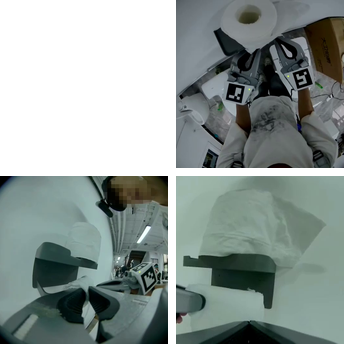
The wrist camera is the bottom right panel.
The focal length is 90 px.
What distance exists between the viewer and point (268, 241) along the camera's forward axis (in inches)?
5.53

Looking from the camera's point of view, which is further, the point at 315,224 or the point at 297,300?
the point at 297,300

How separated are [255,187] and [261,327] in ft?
1.02

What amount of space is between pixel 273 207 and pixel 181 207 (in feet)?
1.60

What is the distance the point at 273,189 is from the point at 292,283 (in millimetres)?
235

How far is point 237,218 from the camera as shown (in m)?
0.11

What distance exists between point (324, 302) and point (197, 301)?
219 millimetres

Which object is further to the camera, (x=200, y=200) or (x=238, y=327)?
(x=200, y=200)

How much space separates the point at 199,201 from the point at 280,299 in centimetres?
43.7

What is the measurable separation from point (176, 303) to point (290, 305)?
0.633ft

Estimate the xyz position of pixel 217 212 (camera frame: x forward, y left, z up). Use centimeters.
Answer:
(12.0, 5.7, 6.8)

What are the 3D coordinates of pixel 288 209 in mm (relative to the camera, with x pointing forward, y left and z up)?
(130, -42, 73)

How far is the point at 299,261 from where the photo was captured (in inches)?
7.22

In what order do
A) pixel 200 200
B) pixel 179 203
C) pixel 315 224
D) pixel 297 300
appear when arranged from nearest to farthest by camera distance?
pixel 315 224
pixel 297 300
pixel 200 200
pixel 179 203

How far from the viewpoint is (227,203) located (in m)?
0.12

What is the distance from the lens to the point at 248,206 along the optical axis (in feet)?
0.39

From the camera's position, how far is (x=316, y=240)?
179 mm

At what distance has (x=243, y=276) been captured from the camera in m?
0.21

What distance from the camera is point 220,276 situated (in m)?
0.23

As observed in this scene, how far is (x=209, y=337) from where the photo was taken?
52mm

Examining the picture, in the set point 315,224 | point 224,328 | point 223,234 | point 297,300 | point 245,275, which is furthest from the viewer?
point 245,275

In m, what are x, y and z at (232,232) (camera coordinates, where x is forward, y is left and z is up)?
(0.113, 0.033, 0.034)

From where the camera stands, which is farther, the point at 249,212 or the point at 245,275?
the point at 245,275
